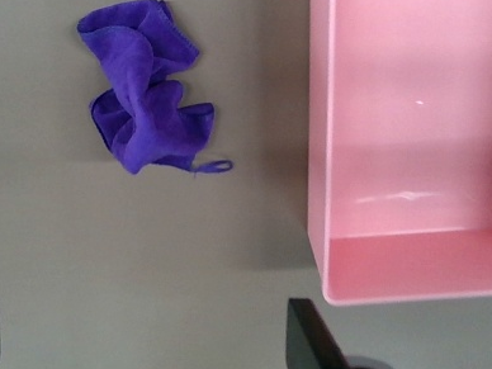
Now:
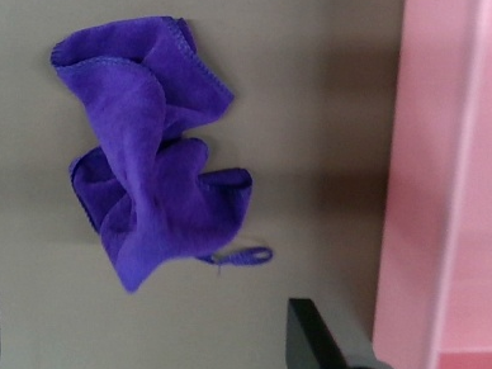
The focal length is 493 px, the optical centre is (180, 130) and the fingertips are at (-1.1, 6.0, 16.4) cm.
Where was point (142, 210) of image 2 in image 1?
[139, 116]
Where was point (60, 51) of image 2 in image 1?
[83, 23]
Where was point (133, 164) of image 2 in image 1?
[133, 88]
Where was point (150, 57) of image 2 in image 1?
[142, 26]
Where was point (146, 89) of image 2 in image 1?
[140, 44]
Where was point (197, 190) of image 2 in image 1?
[176, 115]
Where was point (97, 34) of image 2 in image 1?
[106, 12]
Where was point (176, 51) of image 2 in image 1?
[159, 20]
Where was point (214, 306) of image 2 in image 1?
[193, 204]
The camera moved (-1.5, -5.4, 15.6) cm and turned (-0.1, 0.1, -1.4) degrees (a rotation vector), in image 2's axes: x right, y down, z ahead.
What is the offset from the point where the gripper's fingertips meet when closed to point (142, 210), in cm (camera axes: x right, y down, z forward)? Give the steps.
In image 1: (139, 116)
Lens distortion: small
Corrected for the turn = (139, 116) rotated by (0.1, -0.1, 1.4) degrees = (138, 114)
Parallax in y = 114 - 210 = -96 px
Pixels from centre = 114 - 130 = -16 px
Depth = (focal length * move down - pixels from centre * move ahead) / parallax = (493 * (-5.4) - (-16) * 15.6) / (-96) = (-2662.2 - (-249.6)) / (-96) = -2412.6 / (-96) = 25.1 cm
Right of the camera = (x - centre x) * depth / focal length = (142 - 180) * 25.1 / 493 = -1.9 cm
Down from the camera = (y - centre y) * depth / focal length = (210 - 130) * 25.1 / 493 = 4.1 cm
Offset = (right, down, depth) - fingertips = (-1.9, 4.1, 25.1) - (-1.1, 6.0, 16.4) = (-0.8, -1.9, 8.7) cm
If I closed now, would that point be between the fingertips? no
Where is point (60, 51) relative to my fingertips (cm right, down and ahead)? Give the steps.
In image 1: (83, 23)
Lens distortion: small
Corrected for the turn = (83, 23) rotated by (0.1, -0.1, 1.4) degrees = (85, 20)
Parallax in y = 20 - 51 = -31 px
Pixels from centre = 20 - 130 = -110 px
Depth = (focal length * move down - pixels from centre * move ahead) / parallax = (493 * (-5.4) - (-110) * 15.6) / (-31) = (-2662.2 - (-1716)) / (-31) = -946.2 / (-31) = 30.5 cm
Right of the camera = (x - centre x) * depth / focal length = (60 - 180) * 30.5 / 493 = -7.4 cm
Down from the camera = (y - centre y) * depth / focal length = (51 - 130) * 30.5 / 493 = -4.9 cm
Offset = (right, down, depth) - fingertips = (-7.4, -4.9, 30.5) - (-1.1, 6.0, 16.4) = (-6.3, -10.9, 14.1) cm
If I closed now, would that point be between the fingertips? no
